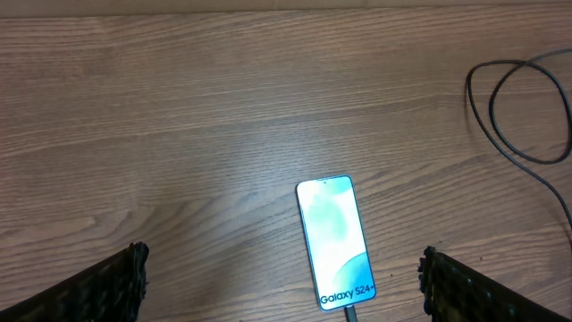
Estimate the distance from the fingertips to the phone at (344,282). In centimetres, please. Use a full sentence.
The Euclidean distance from the gripper fingertips to the phone is 29.3cm.

